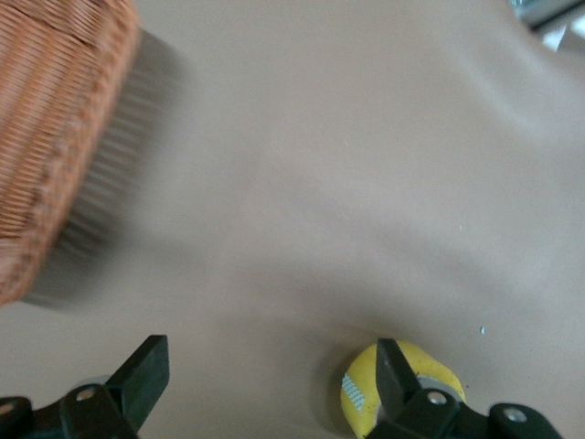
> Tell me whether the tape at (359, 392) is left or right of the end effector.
right
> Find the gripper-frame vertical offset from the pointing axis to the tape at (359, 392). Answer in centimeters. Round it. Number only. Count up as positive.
-11
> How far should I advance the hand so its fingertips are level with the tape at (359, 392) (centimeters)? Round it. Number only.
15
